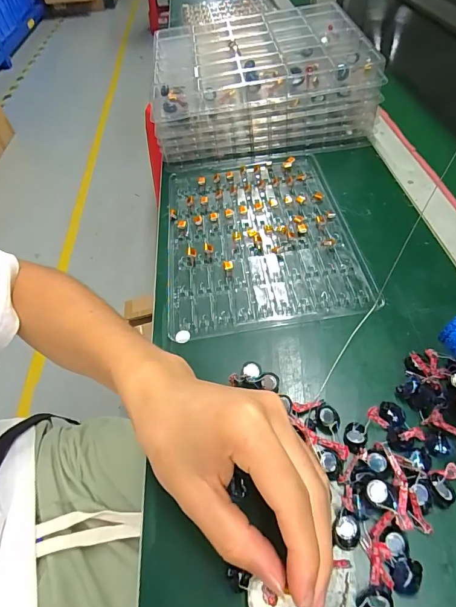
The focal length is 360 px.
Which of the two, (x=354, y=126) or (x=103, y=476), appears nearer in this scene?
(x=103, y=476)

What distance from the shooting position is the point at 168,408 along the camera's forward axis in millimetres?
215

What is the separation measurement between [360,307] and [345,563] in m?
0.187

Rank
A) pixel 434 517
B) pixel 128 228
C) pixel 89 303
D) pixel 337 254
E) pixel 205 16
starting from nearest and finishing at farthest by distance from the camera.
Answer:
pixel 434 517, pixel 89 303, pixel 337 254, pixel 205 16, pixel 128 228

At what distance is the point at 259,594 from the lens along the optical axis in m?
0.200

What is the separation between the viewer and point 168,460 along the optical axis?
207 millimetres

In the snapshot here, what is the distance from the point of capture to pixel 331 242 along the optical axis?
375mm

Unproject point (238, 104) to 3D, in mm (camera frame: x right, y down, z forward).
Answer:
(14, -252, 439)

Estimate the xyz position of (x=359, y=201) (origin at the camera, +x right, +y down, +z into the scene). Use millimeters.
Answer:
(159, -123, 419)

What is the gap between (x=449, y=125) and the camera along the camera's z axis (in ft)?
2.540

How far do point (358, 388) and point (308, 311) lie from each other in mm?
79

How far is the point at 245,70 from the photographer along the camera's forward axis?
0.449 meters

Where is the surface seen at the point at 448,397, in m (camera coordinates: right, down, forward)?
(0.165, 0.069, 0.267)

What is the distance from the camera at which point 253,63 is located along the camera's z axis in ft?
1.512

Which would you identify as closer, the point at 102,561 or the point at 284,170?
the point at 102,561

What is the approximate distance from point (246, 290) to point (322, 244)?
100 millimetres

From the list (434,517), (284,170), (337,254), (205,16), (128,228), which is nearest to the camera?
(434,517)

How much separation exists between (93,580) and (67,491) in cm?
8.1

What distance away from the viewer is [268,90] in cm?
45.1

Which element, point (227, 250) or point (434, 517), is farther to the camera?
point (227, 250)

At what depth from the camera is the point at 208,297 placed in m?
0.353

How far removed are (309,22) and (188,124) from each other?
0.263 metres

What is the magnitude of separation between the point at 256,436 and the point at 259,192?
13.06 inches
